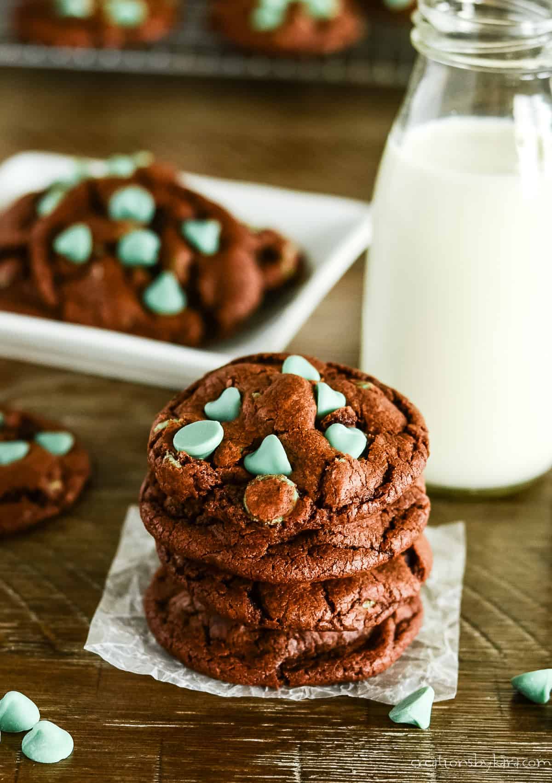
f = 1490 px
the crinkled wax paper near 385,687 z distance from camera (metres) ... 0.38
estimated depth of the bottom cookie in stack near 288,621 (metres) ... 0.37
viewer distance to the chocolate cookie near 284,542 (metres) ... 0.36
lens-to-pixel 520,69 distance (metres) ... 0.42
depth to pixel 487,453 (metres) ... 0.45
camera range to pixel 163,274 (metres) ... 0.52
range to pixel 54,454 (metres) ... 0.46
